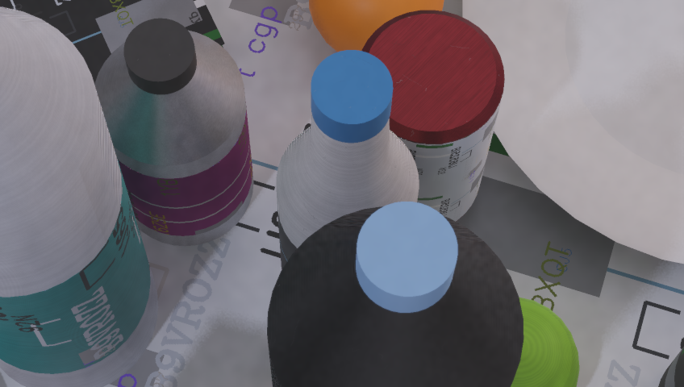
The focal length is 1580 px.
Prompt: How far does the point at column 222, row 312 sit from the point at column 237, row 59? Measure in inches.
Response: about 5.5 inches

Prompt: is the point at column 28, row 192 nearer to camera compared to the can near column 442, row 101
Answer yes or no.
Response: yes

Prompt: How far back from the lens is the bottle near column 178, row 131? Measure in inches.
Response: about 27.2 inches

